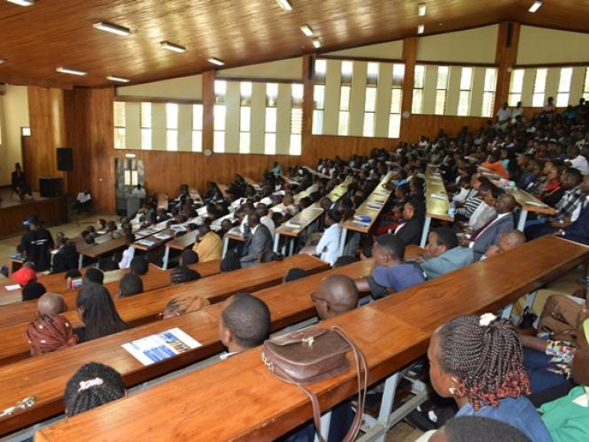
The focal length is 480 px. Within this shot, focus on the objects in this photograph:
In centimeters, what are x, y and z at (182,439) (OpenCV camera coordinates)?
(-31, 60, 133)

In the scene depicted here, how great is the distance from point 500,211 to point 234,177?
1322 cm

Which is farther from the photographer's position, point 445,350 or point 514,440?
point 445,350

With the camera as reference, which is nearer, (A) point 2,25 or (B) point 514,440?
(B) point 514,440

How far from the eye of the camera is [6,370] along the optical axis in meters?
2.04

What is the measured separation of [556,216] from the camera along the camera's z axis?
5.94 metres

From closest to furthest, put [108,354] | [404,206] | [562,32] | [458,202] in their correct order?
[108,354]
[404,206]
[458,202]
[562,32]

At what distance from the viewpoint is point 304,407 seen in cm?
154

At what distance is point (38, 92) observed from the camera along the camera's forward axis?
16.3 meters

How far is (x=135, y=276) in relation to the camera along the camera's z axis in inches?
178

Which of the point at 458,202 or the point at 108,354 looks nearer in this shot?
the point at 108,354

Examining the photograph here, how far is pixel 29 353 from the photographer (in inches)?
119

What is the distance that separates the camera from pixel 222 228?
8.26m

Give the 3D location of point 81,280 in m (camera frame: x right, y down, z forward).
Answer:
(-2.53, 0.70, 5.72)

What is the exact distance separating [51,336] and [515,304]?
3210mm

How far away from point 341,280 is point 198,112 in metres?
15.5

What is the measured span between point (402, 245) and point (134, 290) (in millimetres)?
2484

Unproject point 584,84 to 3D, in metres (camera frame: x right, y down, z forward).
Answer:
(9.81, -4.63, 16.48)

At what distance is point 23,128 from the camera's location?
18344mm

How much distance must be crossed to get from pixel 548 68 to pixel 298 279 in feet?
55.4

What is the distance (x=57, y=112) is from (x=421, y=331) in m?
17.0

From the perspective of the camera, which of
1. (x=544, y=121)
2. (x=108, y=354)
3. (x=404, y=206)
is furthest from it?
(x=544, y=121)

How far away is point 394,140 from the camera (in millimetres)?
17331
